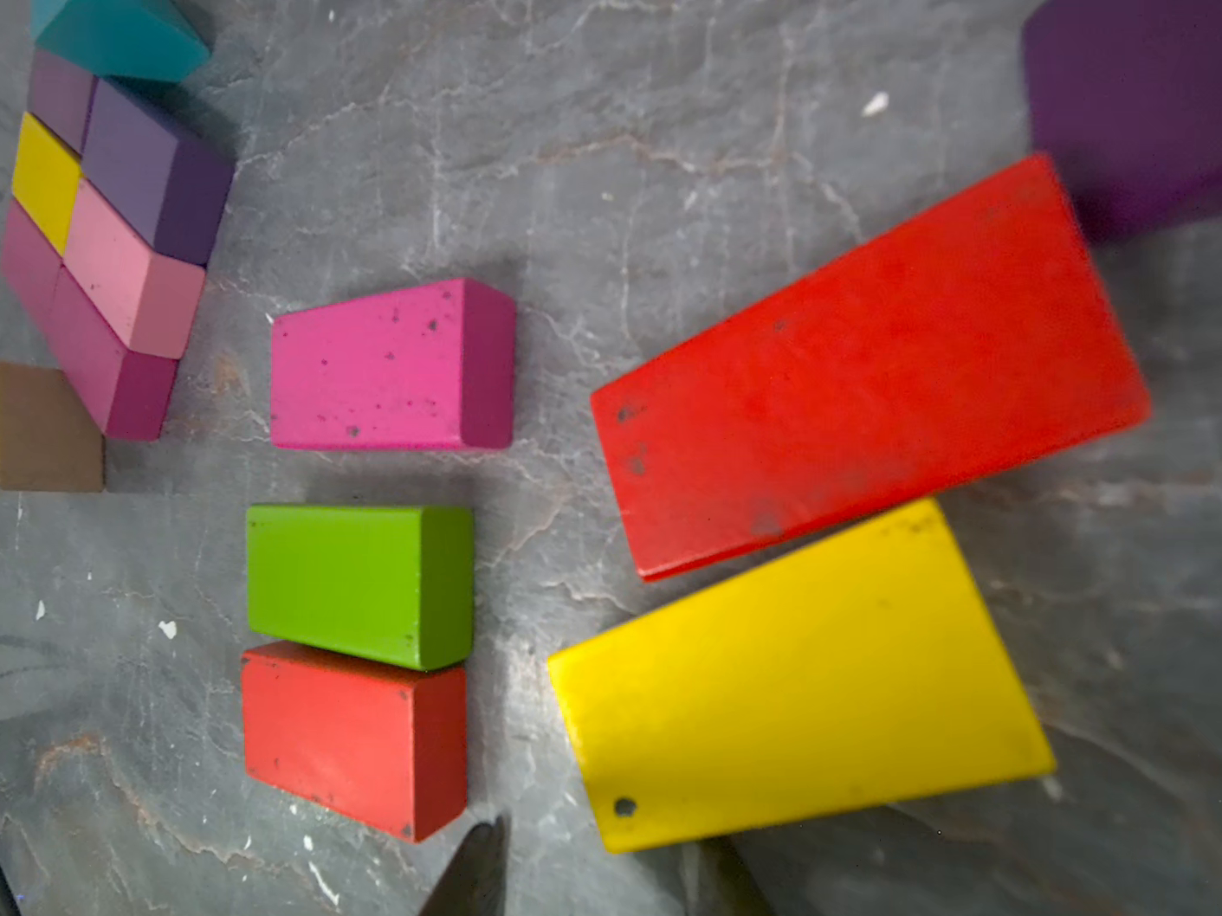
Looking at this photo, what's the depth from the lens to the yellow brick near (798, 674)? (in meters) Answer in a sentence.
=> Measured from the camera, the yellow brick near (798, 674) is 0.074 m away.
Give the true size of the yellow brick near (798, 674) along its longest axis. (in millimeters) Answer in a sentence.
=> At full length, the yellow brick near (798, 674) measures close to 60 mm.
